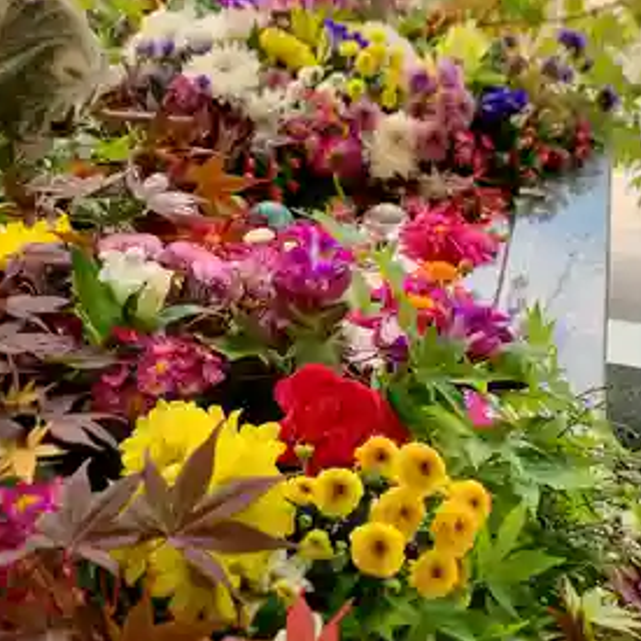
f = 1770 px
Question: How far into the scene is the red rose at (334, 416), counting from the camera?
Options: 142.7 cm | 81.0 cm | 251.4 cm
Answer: 81.0 cm

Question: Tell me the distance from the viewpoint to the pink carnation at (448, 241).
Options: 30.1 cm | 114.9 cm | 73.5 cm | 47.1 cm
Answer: 114.9 cm

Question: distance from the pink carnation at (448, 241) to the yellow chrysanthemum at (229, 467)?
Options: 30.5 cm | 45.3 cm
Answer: 45.3 cm

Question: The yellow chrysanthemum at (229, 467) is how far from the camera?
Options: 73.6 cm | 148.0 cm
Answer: 73.6 cm

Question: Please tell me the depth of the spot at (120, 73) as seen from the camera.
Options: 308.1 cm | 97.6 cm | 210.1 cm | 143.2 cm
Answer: 143.2 cm

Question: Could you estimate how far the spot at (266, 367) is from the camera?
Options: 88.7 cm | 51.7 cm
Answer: 88.7 cm

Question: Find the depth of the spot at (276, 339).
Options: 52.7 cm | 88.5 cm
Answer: 88.5 cm

